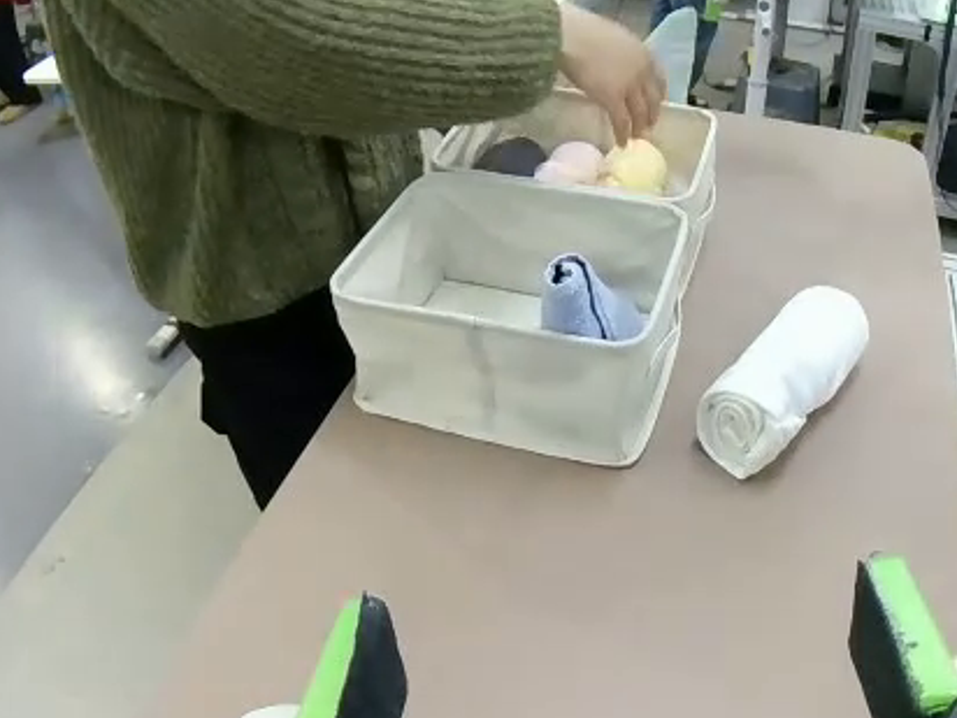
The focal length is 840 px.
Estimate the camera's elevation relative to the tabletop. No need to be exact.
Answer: 56 cm.
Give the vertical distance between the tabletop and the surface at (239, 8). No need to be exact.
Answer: 39 cm.
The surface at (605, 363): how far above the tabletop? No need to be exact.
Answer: 12 cm.
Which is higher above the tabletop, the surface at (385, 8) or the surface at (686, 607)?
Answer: The surface at (385, 8).
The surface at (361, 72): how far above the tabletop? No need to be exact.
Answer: 33 cm.
